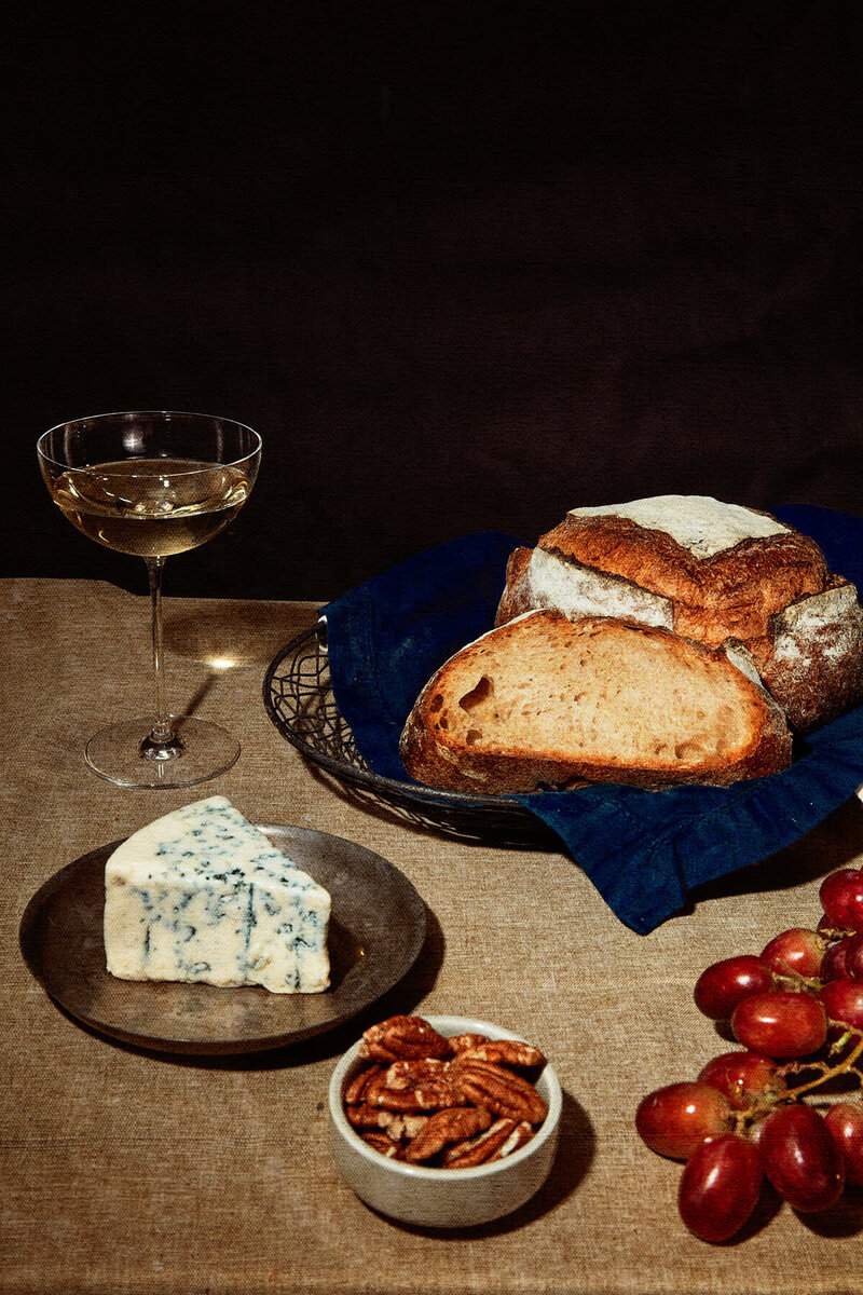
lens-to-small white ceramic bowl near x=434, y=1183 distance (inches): 26.9
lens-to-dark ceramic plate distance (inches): 30.6
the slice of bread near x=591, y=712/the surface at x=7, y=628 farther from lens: surface at x=7, y=628
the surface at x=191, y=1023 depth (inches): 30.2
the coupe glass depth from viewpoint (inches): 37.1
